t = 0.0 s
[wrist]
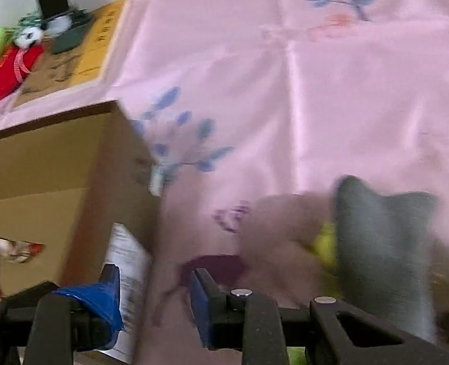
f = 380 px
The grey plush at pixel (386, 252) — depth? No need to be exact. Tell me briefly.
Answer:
Maybe 210 mm.
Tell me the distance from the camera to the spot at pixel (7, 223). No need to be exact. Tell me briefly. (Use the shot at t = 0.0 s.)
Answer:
Roughly 425 mm.
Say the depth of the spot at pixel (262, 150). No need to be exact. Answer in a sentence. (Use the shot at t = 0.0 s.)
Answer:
The camera is 376 mm from the spot at pixel (262, 150).
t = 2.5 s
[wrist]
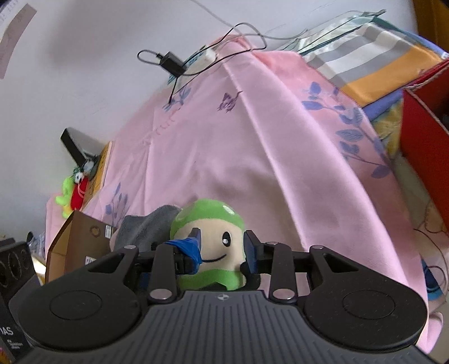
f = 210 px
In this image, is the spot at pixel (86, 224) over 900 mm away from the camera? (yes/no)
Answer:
no
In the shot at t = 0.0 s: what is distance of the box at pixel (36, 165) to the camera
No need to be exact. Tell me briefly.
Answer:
Roughly 392 mm.
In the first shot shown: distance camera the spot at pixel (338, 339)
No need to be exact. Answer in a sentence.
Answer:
I'd estimate 72 mm.
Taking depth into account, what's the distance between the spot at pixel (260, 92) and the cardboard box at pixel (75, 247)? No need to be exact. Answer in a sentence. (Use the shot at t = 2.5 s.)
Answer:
It comes to 446 mm.
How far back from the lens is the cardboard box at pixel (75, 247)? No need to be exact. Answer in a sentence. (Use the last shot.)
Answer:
The depth is 321 mm.
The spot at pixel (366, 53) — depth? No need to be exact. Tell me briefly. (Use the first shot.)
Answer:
Approximately 412 mm.
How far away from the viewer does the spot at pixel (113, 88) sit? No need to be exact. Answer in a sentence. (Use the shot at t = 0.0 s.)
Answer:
The depth is 491 mm.
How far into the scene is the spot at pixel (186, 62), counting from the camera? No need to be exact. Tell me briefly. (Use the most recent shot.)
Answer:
485 mm.
